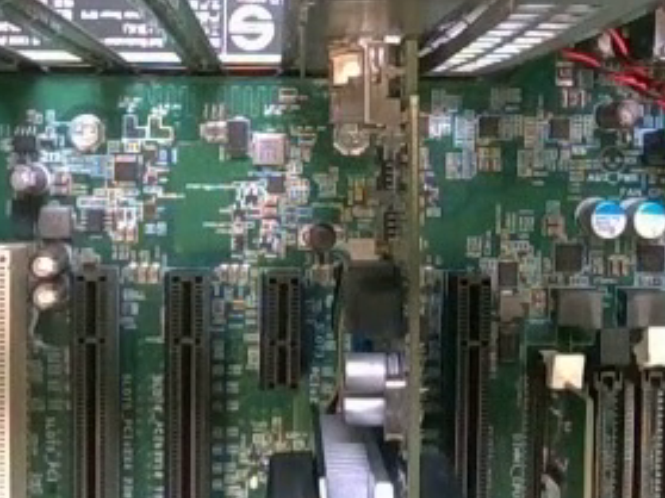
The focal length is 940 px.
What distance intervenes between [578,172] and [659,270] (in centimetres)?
2.9

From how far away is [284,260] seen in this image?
0.21 metres

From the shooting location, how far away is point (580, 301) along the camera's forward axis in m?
0.21

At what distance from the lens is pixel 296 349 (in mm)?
206

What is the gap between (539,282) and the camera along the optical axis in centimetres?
21.3

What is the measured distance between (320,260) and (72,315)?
55 mm

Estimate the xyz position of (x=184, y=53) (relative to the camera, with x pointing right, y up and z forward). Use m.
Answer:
(-0.028, 0.037, 0.175)

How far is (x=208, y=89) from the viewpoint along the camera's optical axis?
205mm

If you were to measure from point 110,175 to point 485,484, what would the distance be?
108 millimetres

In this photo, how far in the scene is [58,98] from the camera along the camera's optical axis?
0.20m

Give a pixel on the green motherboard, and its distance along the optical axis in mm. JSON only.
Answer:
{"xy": [196, 194], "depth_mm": 207}

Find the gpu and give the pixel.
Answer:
[406,301]

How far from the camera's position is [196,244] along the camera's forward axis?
0.21m

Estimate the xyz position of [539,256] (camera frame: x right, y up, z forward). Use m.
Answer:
(0.046, -0.001, 0.213)

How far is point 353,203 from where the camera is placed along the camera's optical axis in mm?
209
